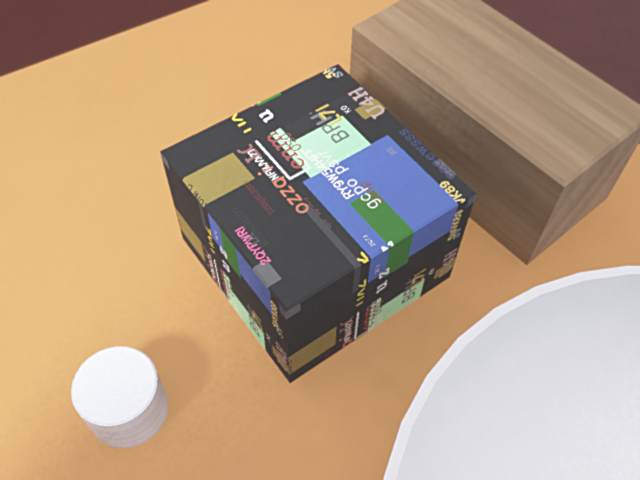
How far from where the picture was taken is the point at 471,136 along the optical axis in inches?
10.32

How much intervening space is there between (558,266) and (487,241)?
0.029 m

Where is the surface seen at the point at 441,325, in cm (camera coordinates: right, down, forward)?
(4.6, 3.2, 26.5)

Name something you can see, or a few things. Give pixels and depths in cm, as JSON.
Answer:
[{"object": "box", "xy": [317, 215], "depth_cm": 22.5}]

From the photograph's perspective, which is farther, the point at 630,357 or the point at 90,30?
the point at 90,30

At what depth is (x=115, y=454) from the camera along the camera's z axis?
23.6 cm

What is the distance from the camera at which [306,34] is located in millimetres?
358

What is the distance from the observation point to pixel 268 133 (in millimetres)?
245

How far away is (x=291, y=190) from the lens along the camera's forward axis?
0.231 metres

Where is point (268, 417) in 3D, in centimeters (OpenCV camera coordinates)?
(-1.8, 6.2, 24.4)

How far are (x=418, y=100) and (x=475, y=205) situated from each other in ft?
0.158

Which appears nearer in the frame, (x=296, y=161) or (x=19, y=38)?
(x=296, y=161)

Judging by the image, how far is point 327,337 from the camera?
0.241 m

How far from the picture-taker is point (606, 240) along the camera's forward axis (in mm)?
288

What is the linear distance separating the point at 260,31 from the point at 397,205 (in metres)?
0.171

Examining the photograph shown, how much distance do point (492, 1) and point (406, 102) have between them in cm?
163.0

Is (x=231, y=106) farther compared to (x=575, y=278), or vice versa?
(x=231, y=106)

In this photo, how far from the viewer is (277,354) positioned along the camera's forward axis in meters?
0.244
